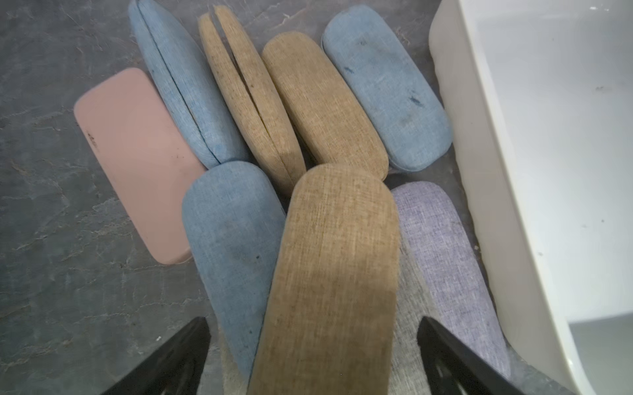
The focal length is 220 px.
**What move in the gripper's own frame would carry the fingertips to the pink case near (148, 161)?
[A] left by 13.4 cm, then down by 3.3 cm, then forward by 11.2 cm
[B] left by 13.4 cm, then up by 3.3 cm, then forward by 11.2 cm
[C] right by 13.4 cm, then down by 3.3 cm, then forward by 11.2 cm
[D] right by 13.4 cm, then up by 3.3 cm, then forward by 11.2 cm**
B

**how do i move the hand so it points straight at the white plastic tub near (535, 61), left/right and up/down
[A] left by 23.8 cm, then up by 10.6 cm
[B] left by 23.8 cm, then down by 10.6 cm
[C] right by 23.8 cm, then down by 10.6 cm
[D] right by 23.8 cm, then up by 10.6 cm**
D

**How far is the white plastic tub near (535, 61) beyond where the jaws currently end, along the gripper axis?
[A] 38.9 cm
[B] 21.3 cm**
B

